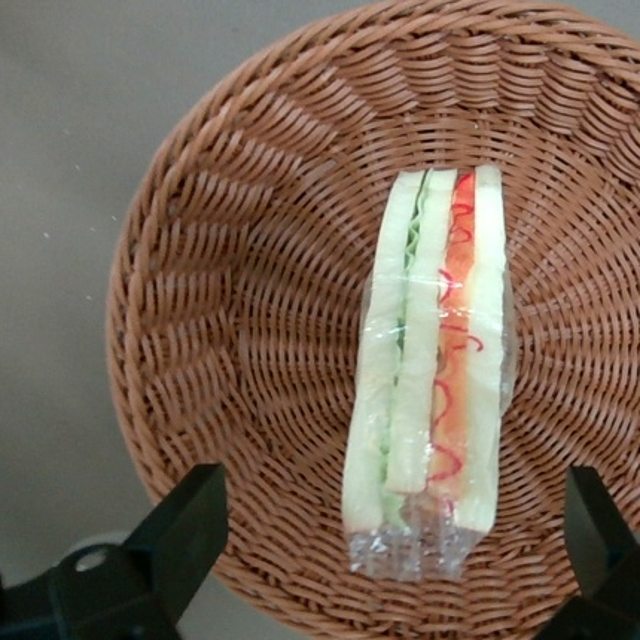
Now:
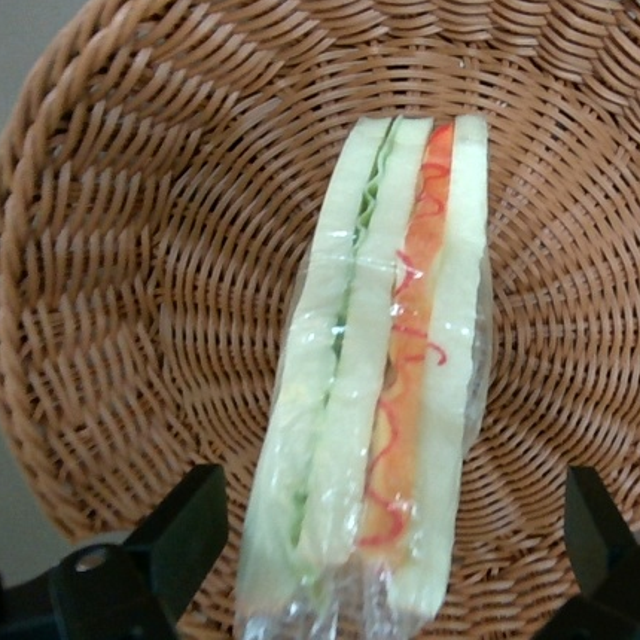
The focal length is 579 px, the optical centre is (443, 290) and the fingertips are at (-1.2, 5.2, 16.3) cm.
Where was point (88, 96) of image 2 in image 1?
[197, 167]
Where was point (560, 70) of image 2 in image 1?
[554, 126]
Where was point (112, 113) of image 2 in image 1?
[211, 179]
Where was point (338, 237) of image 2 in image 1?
[393, 262]
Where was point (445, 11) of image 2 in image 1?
[462, 87]
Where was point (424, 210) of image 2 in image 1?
[457, 239]
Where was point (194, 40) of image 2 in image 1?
[274, 122]
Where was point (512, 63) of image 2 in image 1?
[516, 123]
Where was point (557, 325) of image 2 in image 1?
[566, 328]
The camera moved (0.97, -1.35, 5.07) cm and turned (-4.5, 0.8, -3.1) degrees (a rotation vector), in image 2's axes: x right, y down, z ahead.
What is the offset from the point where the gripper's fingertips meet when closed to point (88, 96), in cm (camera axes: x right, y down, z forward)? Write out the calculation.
In image 1: (197, 167)
Lens distortion: small
With the camera's turn undone = (197, 167) rotated by (4.5, -0.8, 3.1) degrees = (191, 104)
Parallax in x = 191 - 88 = 103 px
Pixels from centre = 191 - 443 = -252 px
Depth = (focal length * move right - pixels from centre * move ahead) / parallax = (579 * 0.97 - (-252) * 5.07) / 103 = (561.63 - (-1277.64)) / 103 = 1839.27 / 103 = 17.9 cm
Right of the camera ~ -11.1 cm
Down from the camera ~ -6.1 cm
Offset = (right, down, depth) - fingertips = (-11.1, -6.1, 17.9) - (-1.2, 5.2, 16.3) = (-9.9, -11.3, 1.6) cm
Between the fingers? no
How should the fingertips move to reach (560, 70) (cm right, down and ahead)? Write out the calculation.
In image 1: (554, 126)
Lens distortion: small, but the parallax is too slight for a reliable depth
Depth by eye ~ 20.4 cm
Right of the camera = (x - centre x) * depth / focal length = (560 - 443) * 20.4 / 579 = 4.1 cm
Down from the camera = (y - centre y) * depth / focal length = (70 - 290) * 20.4 / 579 = -7.8 cm
Offset = (right, down, depth) - fingertips = (4.1, -7.8, 20.4) - (-1.2, 5.2, 16.3) = (5.3, -13.0, 4.1) cm
Between the fingers? no
